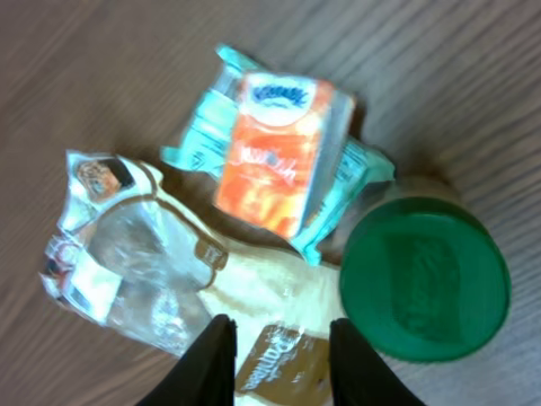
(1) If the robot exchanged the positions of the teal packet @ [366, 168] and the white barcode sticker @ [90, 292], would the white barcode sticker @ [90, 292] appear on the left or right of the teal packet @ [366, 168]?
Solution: Right.
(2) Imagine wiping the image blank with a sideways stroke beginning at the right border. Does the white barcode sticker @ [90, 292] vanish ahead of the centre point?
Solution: No.
